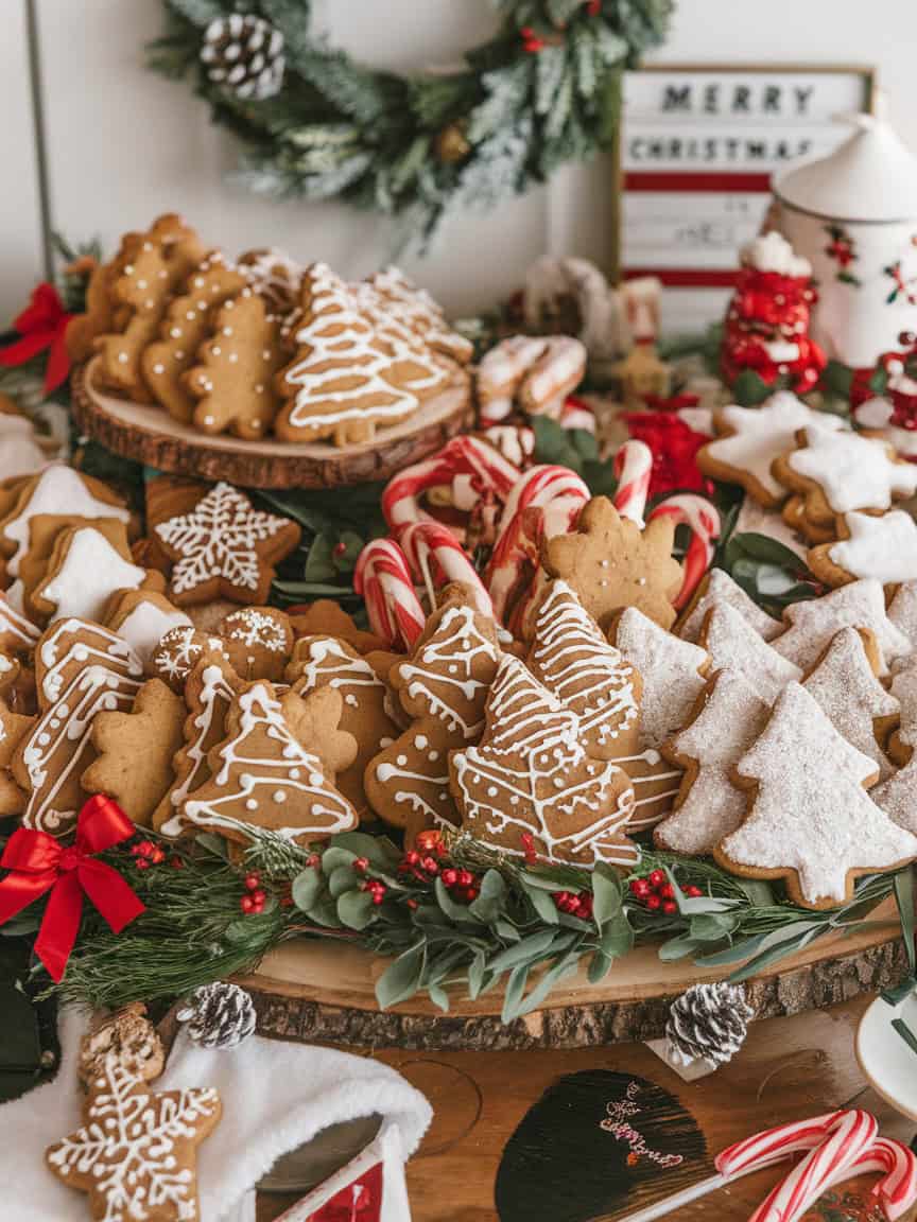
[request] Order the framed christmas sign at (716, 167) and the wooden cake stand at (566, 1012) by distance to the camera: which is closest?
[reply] The wooden cake stand.
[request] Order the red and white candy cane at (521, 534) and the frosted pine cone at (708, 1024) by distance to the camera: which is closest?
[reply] The frosted pine cone.
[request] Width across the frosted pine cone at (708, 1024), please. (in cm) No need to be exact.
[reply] Approximately 4cm.
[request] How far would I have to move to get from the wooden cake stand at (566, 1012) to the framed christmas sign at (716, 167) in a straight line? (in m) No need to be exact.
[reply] Approximately 0.82m.
